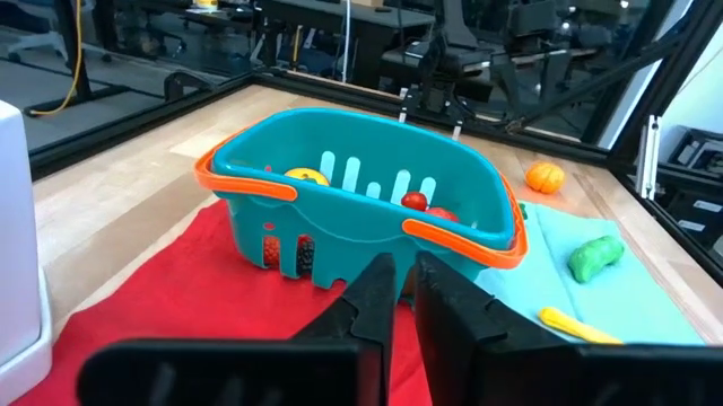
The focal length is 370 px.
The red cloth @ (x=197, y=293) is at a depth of 0.26 metres.
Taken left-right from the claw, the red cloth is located 0.13 metres to the left.
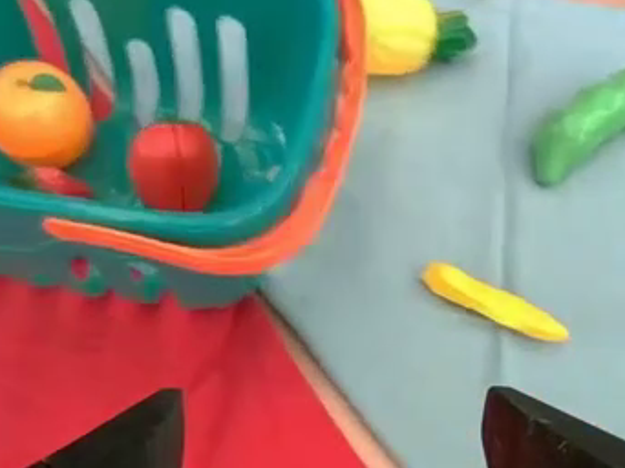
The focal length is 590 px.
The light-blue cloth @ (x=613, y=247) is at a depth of 0.29 metres.
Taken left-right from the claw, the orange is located 0.12 metres to the left.
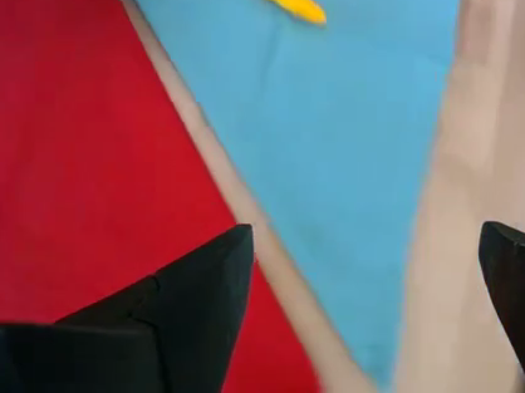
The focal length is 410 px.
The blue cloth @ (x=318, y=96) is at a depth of 0.26 metres.
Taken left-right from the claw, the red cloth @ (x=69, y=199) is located 0.15 metres to the left.
